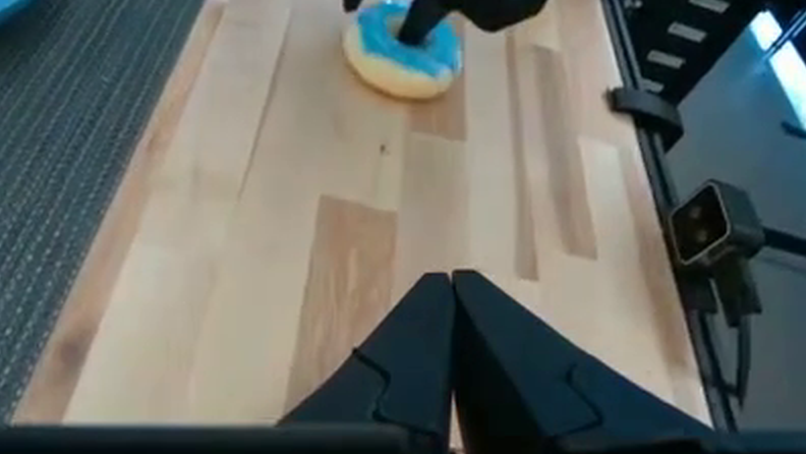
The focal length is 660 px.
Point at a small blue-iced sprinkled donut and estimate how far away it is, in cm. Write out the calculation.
Location: (412, 72)
Endpoints: (350, 25), (453, 77)
Size in the image = √((453 - 350)² + (77 - 25)²) = 115 px
True size ≈ 7.9 cm
Distance from the camera = focal length · true size / size in the image = 660 · 7.9 / 115 = 45.3 cm
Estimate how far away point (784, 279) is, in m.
1.783
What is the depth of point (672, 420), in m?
0.061
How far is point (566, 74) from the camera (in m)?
0.535
